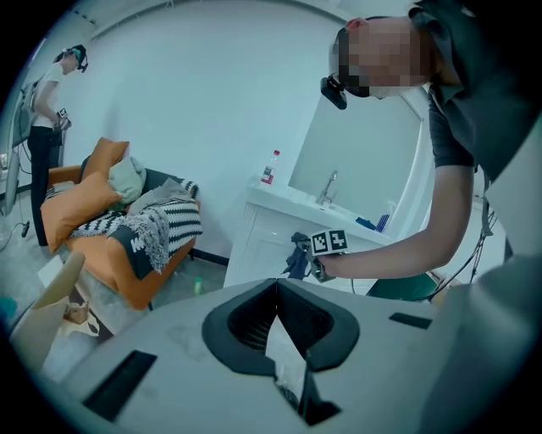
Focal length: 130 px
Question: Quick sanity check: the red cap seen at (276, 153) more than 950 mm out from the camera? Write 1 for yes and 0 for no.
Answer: 0

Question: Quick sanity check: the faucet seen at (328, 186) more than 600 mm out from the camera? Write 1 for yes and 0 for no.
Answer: 1

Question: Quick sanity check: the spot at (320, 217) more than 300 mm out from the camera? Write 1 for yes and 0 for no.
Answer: 1

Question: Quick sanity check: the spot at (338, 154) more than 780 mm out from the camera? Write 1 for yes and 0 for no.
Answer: 1

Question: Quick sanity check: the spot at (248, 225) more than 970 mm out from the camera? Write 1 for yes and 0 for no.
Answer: 0

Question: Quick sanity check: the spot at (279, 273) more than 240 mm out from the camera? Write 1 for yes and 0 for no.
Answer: 1

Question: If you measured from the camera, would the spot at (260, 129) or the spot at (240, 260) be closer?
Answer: the spot at (240, 260)

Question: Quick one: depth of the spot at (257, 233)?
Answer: 473 mm

